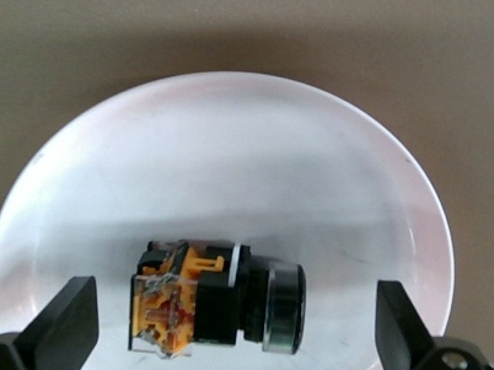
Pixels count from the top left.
How far must the arm move sideways so the gripper is aligned with the orange switch seen at (218, 296)? (in millimeters)
Best guess: 9 millimetres to the left.
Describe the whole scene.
A black and orange component with clear plastic parts lies on its side in a round white dish, which rests on a brownish surface. Two black gripper fingers reach in from the lower left and lower right corners.
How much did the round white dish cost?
The photo can't tell us what the dish cost.
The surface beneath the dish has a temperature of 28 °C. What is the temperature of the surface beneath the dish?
28 °C
How far does the arm still need to advance before the fingertips are even with the orange switch seen at (218, 296)? (in millimeters)
Still 13 millimetres.
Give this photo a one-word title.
Component
